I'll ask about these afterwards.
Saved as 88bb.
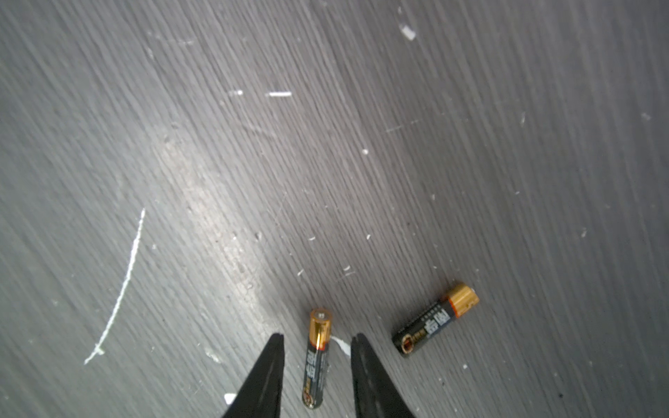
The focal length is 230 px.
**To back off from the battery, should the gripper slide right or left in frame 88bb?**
left

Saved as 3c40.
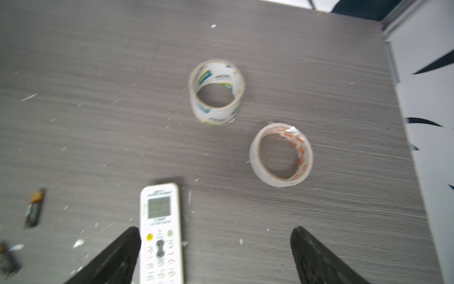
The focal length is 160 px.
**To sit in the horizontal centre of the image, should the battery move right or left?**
right

